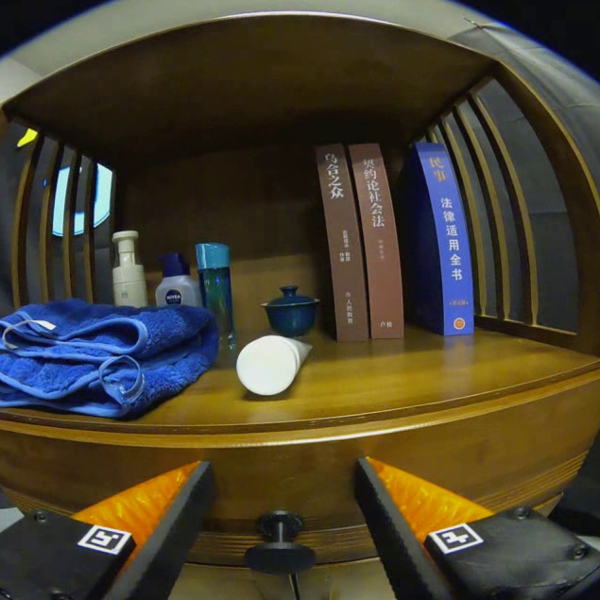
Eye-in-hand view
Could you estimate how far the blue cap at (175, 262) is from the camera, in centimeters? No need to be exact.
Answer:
About 37 centimeters.
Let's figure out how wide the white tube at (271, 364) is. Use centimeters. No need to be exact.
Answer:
I'd say 4 centimeters.
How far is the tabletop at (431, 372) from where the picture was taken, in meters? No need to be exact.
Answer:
0.20 meters or so.
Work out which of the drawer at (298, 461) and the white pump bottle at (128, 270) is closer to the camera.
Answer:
That would be the drawer.
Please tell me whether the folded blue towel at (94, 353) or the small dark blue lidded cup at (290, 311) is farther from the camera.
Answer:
The small dark blue lidded cup is farther.
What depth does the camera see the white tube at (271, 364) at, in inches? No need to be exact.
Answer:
7 inches.
